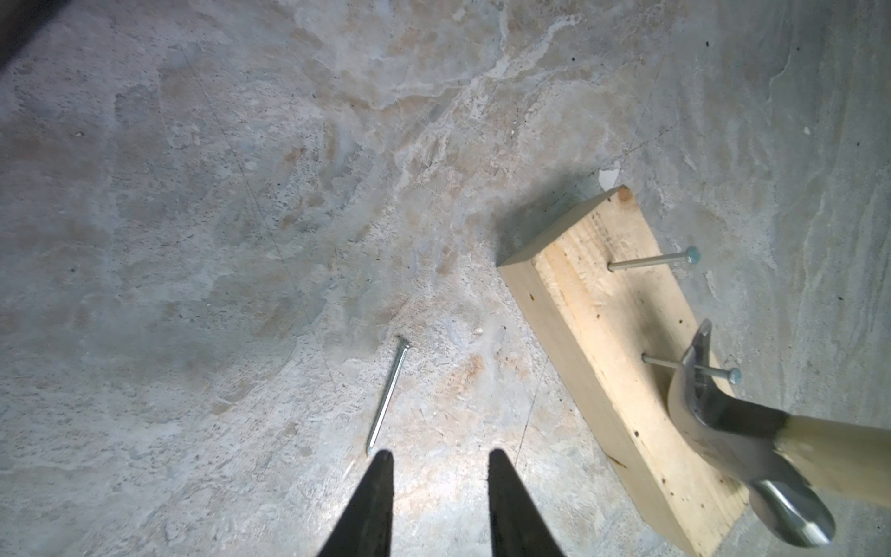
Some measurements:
**Question:** Can you see if the wood block near 592,327 is left of the fingertips?
[A] Yes
[B] No
**Answer:** B

**Question:** What's the sideways correction so the jaws line up with the nail near 660,361?
[A] 5 inches to the right
[B] 5 inches to the left
**Answer:** A

